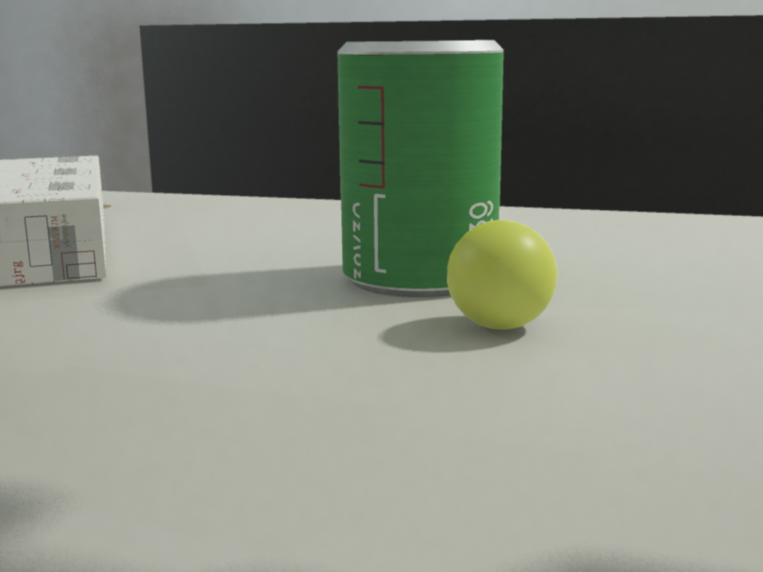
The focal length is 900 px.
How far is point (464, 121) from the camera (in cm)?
38.1
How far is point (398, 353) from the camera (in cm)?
32.9
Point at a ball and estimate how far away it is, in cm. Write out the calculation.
Location: (501, 275)
Edges: (447, 275), (556, 275)
Apparent size = 556 - 447 = 109 px
True size ~ 4.1 cm
Distance from the camera = focal length * true size / apparent size = 900 * 4.1 / 109 = 33.9 cm
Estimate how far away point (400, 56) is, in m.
0.371
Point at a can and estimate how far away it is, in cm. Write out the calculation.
Location: (416, 158)
Edges: (420, 41), (420, 296)
Apparent size = 296 - 41 = 255 px
True size ~ 10.9 cm
Distance from the camera = focal length * true size / apparent size = 900 * 10.9 / 255 = 38.5 cm
